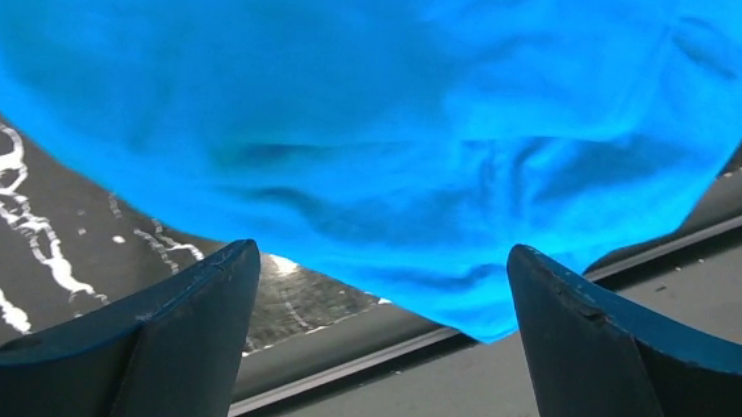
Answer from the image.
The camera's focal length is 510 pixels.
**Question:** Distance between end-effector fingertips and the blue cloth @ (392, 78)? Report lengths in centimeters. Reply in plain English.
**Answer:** 6.7 cm.

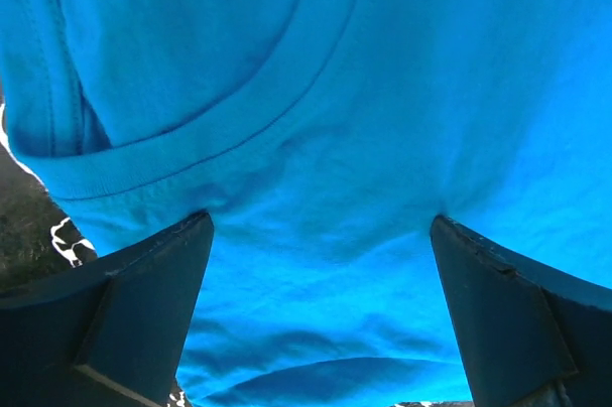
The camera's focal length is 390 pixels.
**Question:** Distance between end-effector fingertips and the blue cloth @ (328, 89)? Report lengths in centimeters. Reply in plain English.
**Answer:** 5.4 cm.

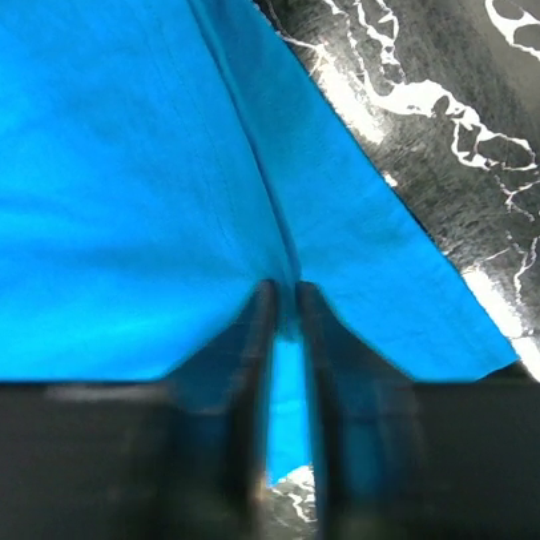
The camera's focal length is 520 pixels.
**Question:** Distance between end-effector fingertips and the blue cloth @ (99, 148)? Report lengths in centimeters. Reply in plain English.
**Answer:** 11.1 cm.

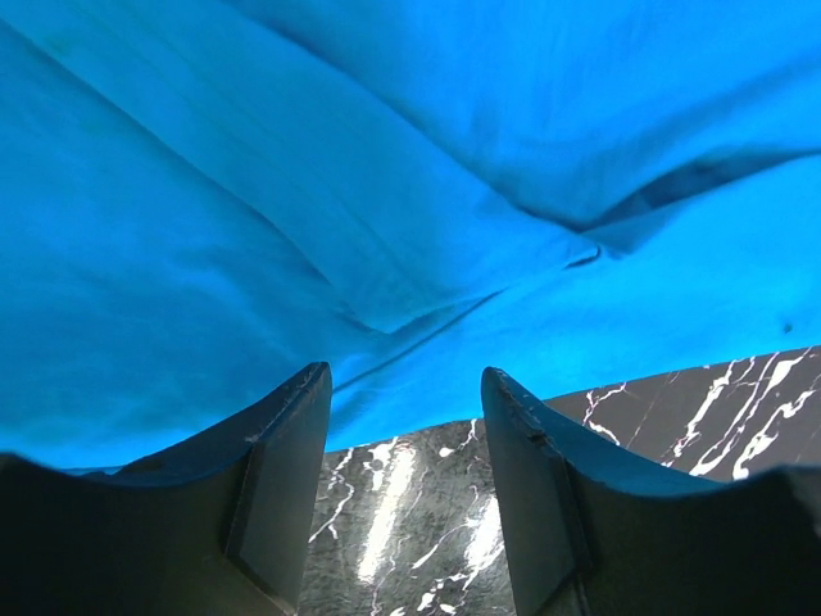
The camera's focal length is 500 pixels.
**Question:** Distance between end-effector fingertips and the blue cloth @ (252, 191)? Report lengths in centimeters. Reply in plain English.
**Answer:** 6.8 cm.

